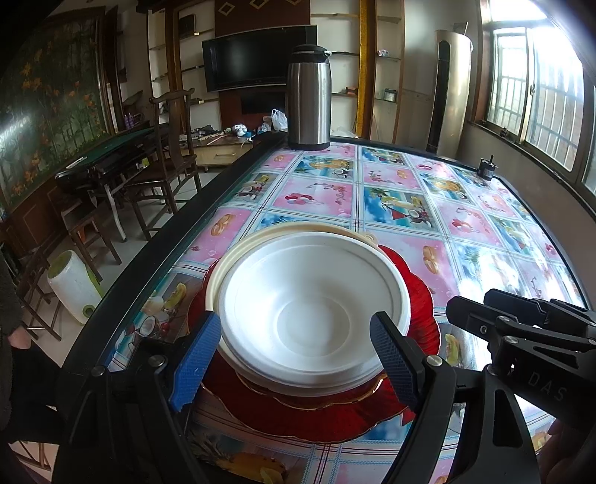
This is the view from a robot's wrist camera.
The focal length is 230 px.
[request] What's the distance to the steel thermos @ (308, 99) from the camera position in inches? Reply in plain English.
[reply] Roughly 20 inches from the viewpoint.
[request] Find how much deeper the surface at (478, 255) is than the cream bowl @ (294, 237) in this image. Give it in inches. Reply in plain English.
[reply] Depth difference is 3 inches.
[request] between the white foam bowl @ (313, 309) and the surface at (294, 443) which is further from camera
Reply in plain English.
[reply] Farther: the white foam bowl @ (313, 309)
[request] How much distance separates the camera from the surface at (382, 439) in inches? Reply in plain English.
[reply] Depth: 5 inches.
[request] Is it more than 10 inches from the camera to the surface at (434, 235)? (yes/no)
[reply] yes
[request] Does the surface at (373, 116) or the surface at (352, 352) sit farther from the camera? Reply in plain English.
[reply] The surface at (373, 116), I'd say.
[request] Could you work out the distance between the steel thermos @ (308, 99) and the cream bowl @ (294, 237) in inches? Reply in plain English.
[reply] Roughly 20 inches.
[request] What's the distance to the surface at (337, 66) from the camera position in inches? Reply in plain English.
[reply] Close to 67 inches.
